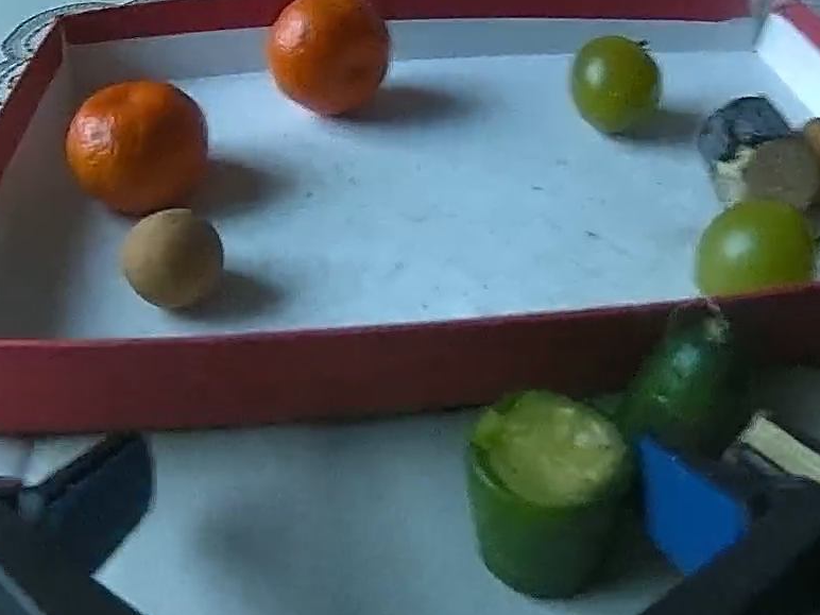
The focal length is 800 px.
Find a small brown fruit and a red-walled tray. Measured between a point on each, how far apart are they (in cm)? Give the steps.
Small brown fruit: at (173, 256), depth ≈ 19.5 cm
Red-walled tray: at (450, 246), depth ≈ 22.9 cm
Difference in the image plane ≈ 7.2 cm
Depth difference = 22.9 − 19.5 = 3.4 cm
Distance = √(difference in the image plane² + depth difference²) = √(7.2² + 3.4²) = 8.0 cm
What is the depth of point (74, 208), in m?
0.240
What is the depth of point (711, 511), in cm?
10.9
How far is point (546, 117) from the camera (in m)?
0.287
